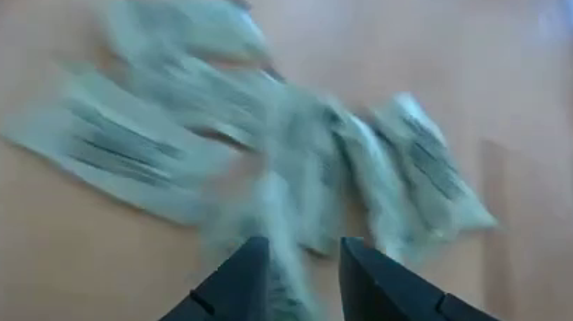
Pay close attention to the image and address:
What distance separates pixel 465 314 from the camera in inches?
2.74

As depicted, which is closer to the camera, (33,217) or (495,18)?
(33,217)

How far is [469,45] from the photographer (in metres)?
0.223

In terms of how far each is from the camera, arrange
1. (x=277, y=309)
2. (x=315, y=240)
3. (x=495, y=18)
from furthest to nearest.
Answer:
(x=495, y=18)
(x=315, y=240)
(x=277, y=309)

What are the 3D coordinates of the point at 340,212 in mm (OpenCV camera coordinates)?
(17, 16, 143)

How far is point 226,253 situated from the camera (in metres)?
0.122

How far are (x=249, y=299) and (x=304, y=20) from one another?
0.486 feet

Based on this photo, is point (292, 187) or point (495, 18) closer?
point (292, 187)

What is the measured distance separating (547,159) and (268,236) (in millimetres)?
137

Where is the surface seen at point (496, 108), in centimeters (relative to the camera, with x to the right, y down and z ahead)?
(9.1, -2.2, 20.2)

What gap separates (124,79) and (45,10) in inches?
1.63

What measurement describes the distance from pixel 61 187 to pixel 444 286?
11.8 cm

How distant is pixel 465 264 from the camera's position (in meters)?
0.151

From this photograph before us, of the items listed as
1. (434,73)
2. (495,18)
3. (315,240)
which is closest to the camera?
(315,240)

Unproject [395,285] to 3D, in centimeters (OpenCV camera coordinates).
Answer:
(1.9, 2.2, 8.0)

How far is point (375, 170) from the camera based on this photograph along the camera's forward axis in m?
0.145

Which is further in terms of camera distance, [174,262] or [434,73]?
[434,73]

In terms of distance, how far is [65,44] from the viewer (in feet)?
0.497

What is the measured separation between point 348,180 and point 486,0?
0.531ft

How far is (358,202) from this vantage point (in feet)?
0.490

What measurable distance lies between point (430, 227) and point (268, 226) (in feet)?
0.197

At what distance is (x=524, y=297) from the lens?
151 mm

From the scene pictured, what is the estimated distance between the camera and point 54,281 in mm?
110
